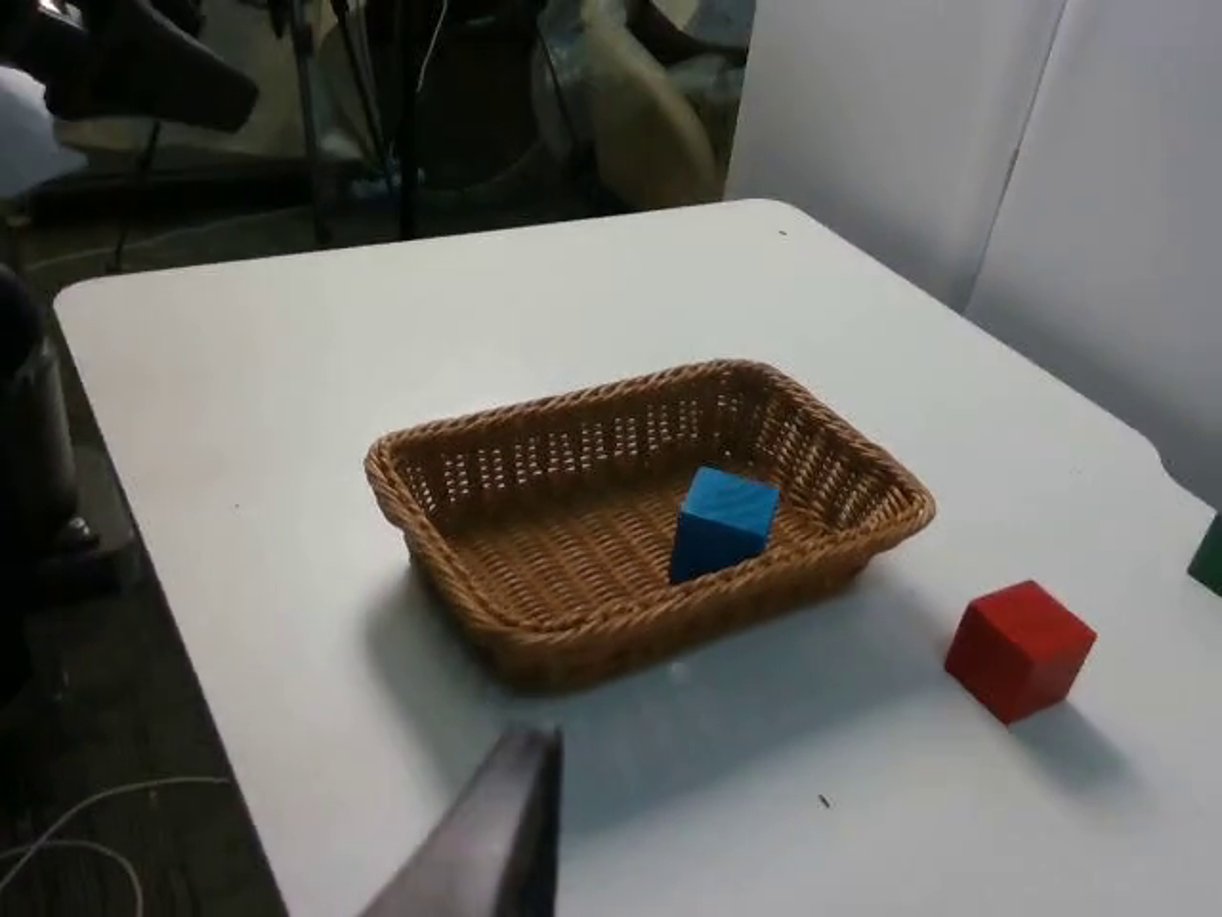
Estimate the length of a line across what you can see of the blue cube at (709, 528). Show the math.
Real size ≈ 5.0 cm
Endpoints: (678, 520), (766, 545)
Size in the image = sqrt((766 - 678)^2 + (545 - 520)^2) = 91 px
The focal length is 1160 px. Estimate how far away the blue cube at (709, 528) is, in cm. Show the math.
Distance = focal length * real size / size in the image = 1160 * 5.0 / 91 = 63.7 cm
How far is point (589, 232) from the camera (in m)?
1.095
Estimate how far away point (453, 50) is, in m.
2.574
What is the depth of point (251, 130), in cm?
275.8
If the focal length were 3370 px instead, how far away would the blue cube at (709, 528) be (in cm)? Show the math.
Distance = focal length * real size / size in the image = 3370 * 5.0 / 91 = 185.2 cm
